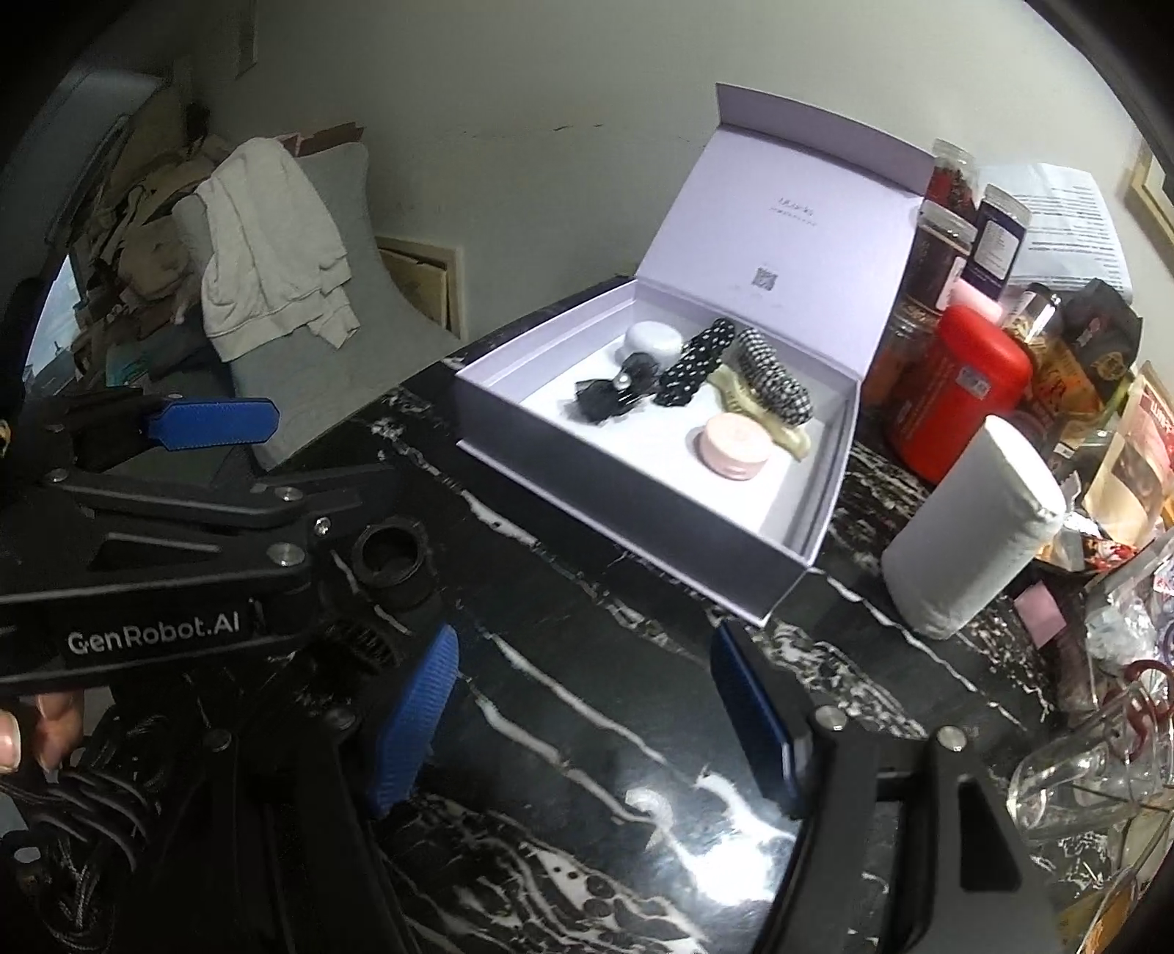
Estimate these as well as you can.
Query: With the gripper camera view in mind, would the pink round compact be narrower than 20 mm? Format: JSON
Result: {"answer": false}
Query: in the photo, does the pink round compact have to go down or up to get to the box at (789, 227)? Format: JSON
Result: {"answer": "up"}
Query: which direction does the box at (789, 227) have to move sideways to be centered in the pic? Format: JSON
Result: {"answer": "left"}
